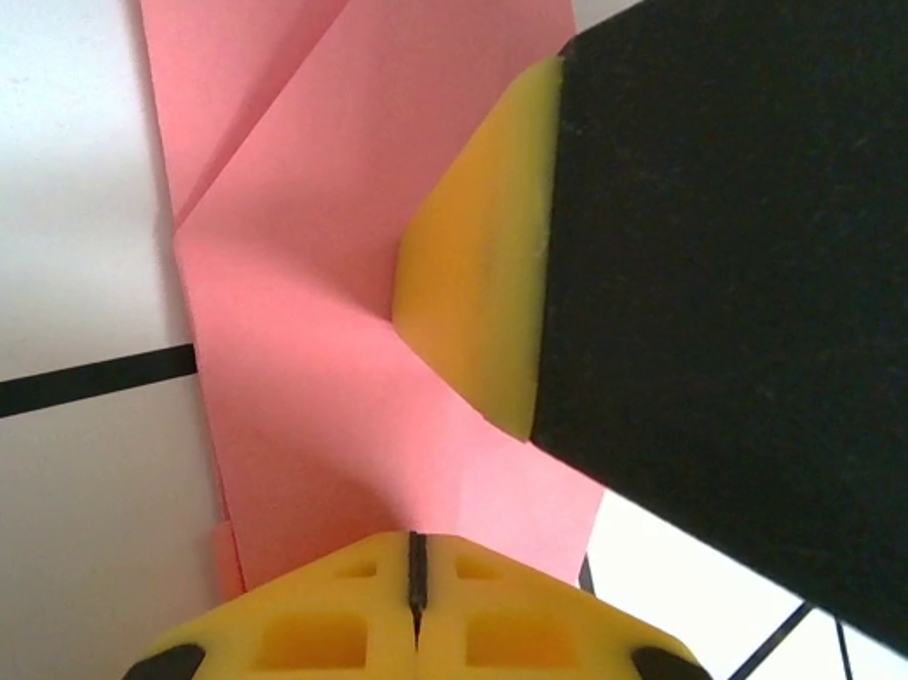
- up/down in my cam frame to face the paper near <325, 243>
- up
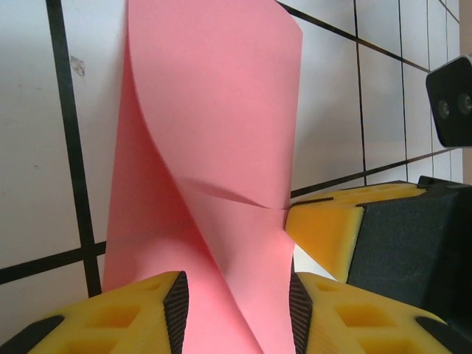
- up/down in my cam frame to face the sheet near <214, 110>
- up
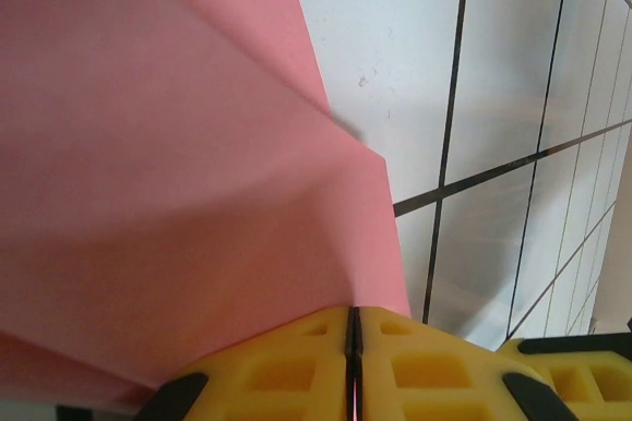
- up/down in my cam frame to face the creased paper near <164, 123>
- up
